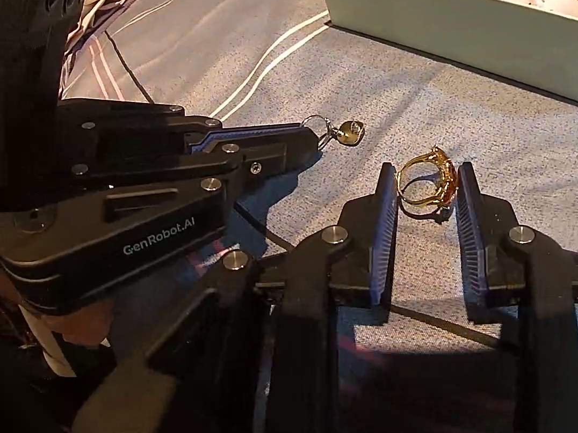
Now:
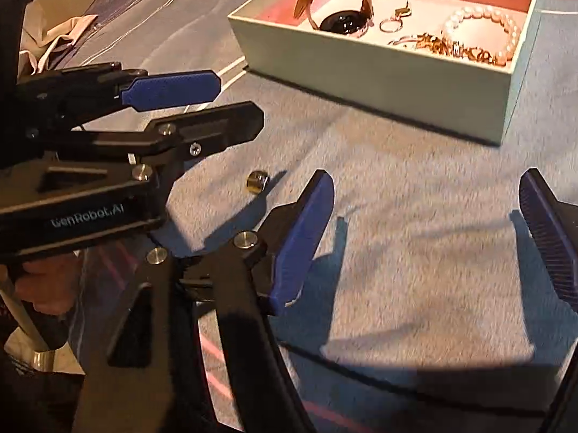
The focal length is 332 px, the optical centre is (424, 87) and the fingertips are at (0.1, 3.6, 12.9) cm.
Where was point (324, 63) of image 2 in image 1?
[424, 17]
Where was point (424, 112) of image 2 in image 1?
[526, 72]
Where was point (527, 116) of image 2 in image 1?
out of view
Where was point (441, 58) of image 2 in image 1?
[556, 14]
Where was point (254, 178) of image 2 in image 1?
[347, 128]
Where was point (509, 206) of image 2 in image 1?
out of view
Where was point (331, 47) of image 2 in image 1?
out of view
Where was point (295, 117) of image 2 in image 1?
[390, 70]
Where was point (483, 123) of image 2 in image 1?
out of view
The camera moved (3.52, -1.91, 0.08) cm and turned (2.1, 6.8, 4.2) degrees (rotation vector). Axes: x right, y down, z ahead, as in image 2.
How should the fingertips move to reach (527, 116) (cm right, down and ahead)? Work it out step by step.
In image 1: out of view, so can't triangulate
Depth by eye ≈ 18.2 cm
Right of the camera ≈ 5.9 cm
Down from the camera ≈ 1.7 cm
From the fingertips = (right, down, depth) - fingertips = (5.9, 1.7, 18.2) - (0.1, 3.6, 12.9) = (5.8, -1.9, 5.3) cm
Would the fingertips close on that exact spot? no
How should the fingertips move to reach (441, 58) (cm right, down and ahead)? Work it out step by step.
In image 1: (556, 14)
Lens distortion: too large to triangulate
Depth by eye ≈ 14.8 cm
Right of the camera = (x - centre x) · depth / focal length = (441 - 424) · 14.8 / 332 = 0.8 cm
Down from the camera = (y - centre y) · depth / focal length = (58 - 87) · 14.8 / 332 = -1.3 cm
From the fingertips = (right, down, depth) - fingertips = (0.8, -1.3, 14.8) - (0.1, 3.6, 12.9) = (0.7, -4.9, 1.9) cm
Would the fingertips close on that exact spot? no
